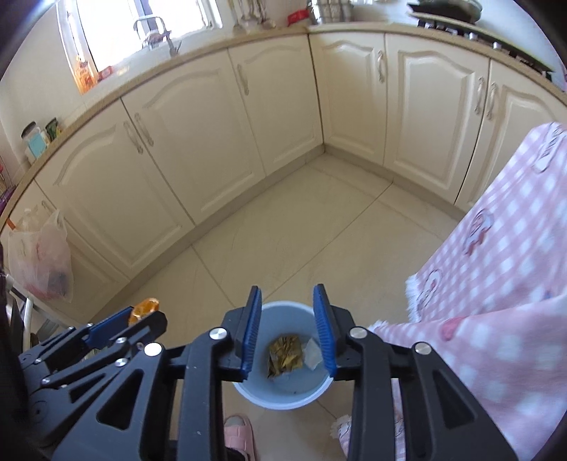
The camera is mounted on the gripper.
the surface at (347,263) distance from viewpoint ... 80.0 cm
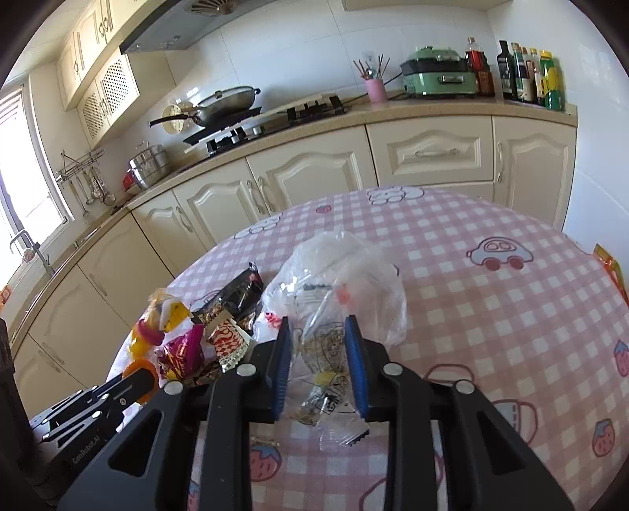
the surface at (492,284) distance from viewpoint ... 16.0 cm
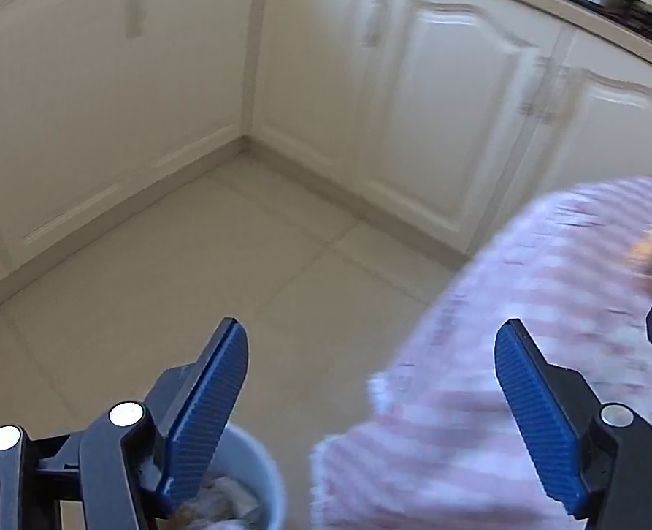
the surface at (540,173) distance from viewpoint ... 92.9 cm
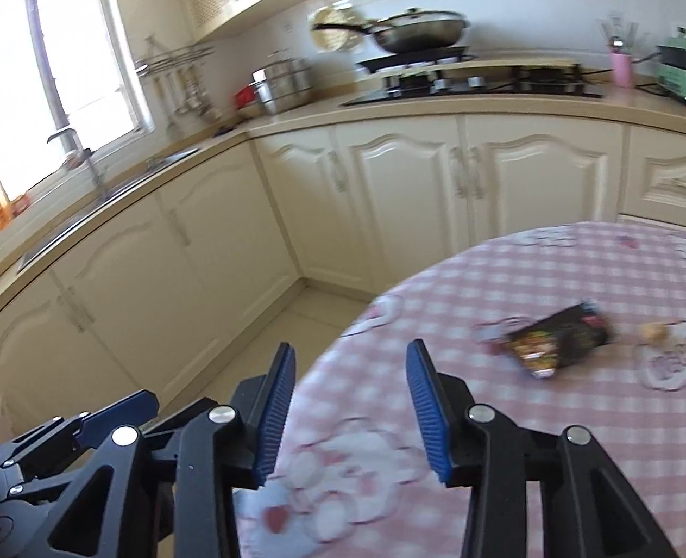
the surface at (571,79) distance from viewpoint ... 66.8 cm
